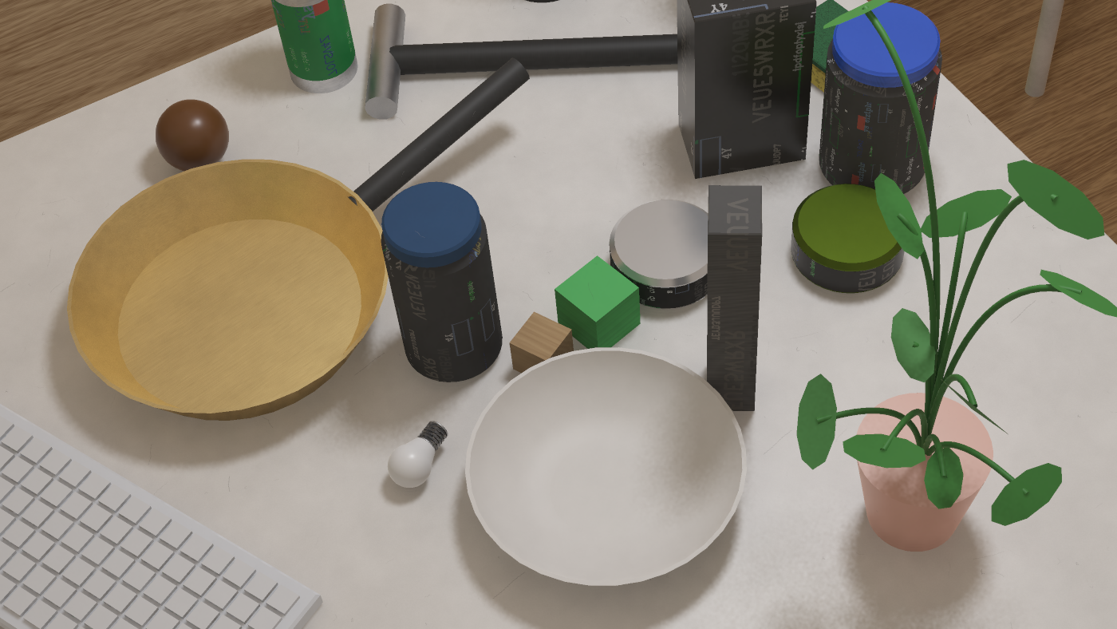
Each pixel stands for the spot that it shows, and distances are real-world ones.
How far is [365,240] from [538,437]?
218mm

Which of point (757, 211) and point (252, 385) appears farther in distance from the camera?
point (252, 385)

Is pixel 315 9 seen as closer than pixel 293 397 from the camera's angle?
No

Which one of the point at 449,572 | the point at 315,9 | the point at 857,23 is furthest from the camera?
the point at 315,9

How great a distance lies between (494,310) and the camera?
4.175 feet

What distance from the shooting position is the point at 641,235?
52.45 inches

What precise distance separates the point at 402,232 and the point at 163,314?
257mm

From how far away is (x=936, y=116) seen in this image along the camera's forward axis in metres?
1.433

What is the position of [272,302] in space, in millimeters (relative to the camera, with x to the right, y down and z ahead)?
(-218, -9, 1355)

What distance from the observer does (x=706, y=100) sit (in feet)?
4.397

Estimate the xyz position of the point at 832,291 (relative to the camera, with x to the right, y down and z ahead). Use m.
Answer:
(0.205, -0.017, 1.333)

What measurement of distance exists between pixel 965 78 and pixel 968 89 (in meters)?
0.021

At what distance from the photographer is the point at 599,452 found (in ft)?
4.115

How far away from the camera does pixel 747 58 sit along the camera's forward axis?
1.313 m

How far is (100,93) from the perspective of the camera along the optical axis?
1725mm

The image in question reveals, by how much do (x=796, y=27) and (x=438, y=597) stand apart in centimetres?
48.4

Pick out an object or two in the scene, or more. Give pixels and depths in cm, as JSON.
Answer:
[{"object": "hammer", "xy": [493, 56], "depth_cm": 147.6}, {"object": "can", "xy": [663, 252], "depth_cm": 132.1}]

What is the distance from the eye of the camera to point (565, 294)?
129.2 cm
